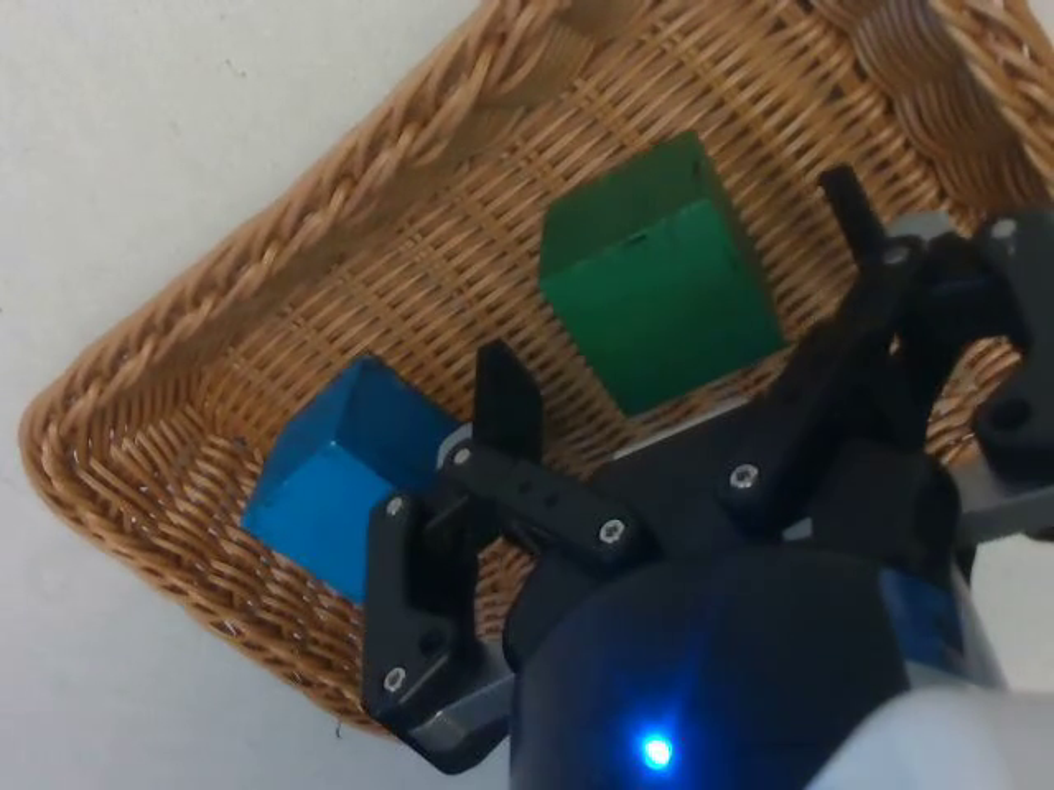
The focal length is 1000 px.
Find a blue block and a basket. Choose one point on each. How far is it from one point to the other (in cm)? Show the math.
Blue block: at (364, 443), depth ≈ 30.1 cm
Basket: at (397, 254), depth ≈ 31.7 cm
Gap across the image ≈ 6.0 cm
Depth gap = 31.7 − 30.1 = 1.6 cm
Distance = √(gap across the image² + depth gap²) = √(6.0² + 1.6²) = 6.2 cm
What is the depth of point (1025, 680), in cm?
44.4
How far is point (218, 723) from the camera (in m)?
0.480
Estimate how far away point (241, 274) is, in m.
0.268
